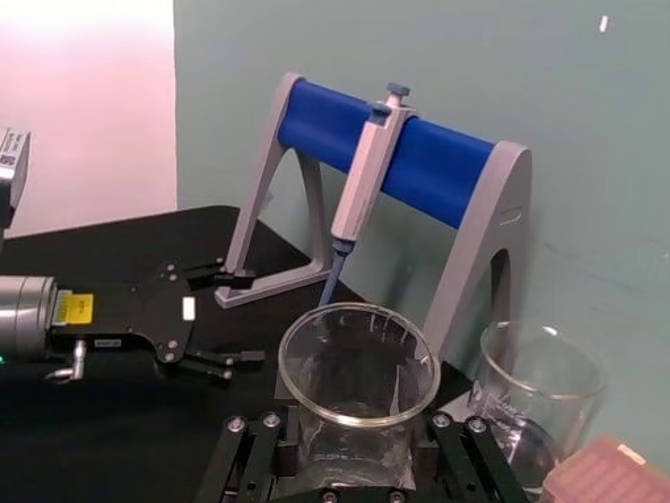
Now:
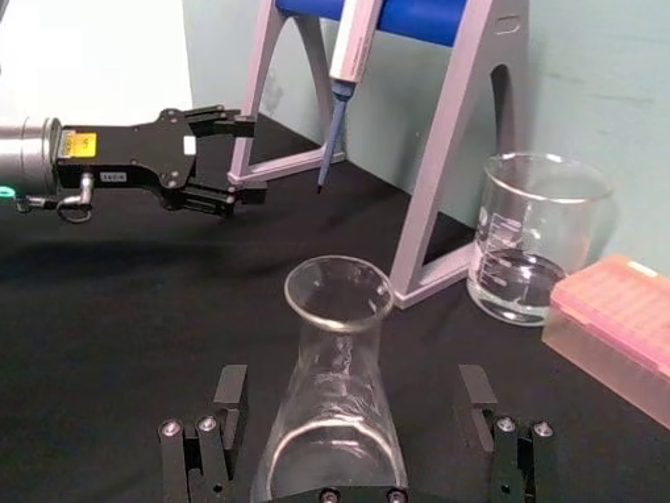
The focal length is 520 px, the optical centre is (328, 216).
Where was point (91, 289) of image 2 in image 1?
[69, 440]
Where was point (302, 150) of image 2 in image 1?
[293, 266]
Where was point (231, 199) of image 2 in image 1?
[228, 374]
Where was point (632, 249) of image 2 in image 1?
[619, 425]
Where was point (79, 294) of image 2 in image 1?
[56, 447]
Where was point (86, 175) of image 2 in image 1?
[79, 343]
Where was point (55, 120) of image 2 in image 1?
[53, 282]
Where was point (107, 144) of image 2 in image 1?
[104, 308]
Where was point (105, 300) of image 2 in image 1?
[84, 457]
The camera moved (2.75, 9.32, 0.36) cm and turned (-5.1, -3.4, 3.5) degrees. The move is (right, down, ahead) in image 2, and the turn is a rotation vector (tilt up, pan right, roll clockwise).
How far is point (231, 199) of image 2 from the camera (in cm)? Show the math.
In image 1: (228, 374)
Lens distortion: small
Without the rotation = (228, 374) rotated by (5.1, 3.4, -3.5) degrees = (270, 328)
Disparity in y = 328 - 199 = 129 px
Pixels from centre = 328 - 216 = 112 px
Depth = (focal length * move down - pixels from centre * move ahead) / disparity = (520 * 9.32 - 112 * 0.36) / 129 = (4846.4 - 40.32) / 129 = 4806.08 / 129 = 37.3 cm
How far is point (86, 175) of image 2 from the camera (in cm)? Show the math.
In image 1: (79, 343)
Lens distortion: small
Without the rotation = (79, 343) rotated by (5.1, 3.4, -3.5) degrees = (126, 306)
Disparity in y = 306 - 175 = 131 px
Pixels from centre = 306 - 216 = 90 px
Depth = (focal length * move down - pixels from centre * move ahead) / disparity = (520 * 9.32 - 90 * 0.36) / 131 = (4846.4 - 32.4) / 131 = 4814 / 131 = 36.7 cm
